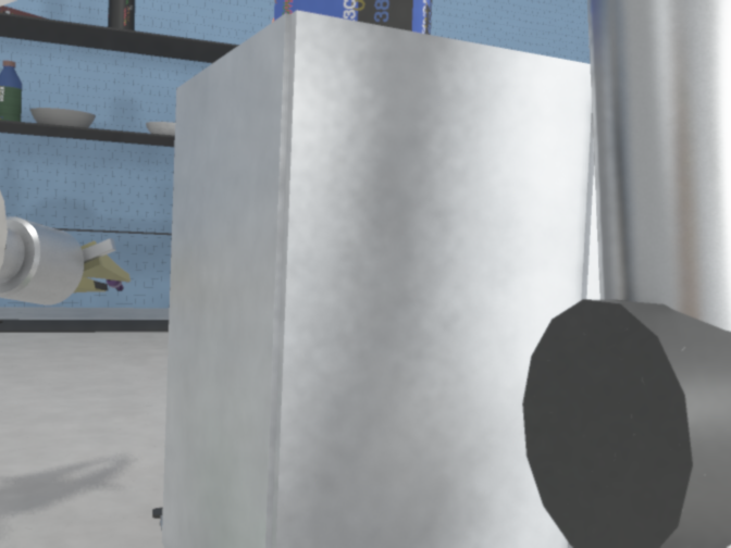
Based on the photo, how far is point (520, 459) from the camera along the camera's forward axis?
49.0cm

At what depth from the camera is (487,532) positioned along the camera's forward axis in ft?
1.583

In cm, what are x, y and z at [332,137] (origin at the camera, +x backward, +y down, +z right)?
(-42.3, -7.3, -1.8)

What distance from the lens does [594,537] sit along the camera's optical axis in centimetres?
28.4

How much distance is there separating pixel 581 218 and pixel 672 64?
8.64 inches

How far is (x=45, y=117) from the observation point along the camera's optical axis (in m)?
2.025

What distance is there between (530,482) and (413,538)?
86 millimetres

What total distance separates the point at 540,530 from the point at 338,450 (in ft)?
0.511

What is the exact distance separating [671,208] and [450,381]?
0.693ft

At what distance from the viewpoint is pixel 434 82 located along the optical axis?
0.448 metres

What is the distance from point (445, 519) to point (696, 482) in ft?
0.805

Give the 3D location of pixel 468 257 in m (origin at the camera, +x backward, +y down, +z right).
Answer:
(-0.465, -0.010, 0.061)

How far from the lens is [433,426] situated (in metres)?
0.461

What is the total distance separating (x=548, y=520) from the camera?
0.503 meters

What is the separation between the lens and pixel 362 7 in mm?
492

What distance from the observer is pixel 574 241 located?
1.637 ft

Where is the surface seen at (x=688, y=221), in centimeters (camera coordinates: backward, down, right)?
(-27.9, -1.9, 11.5)
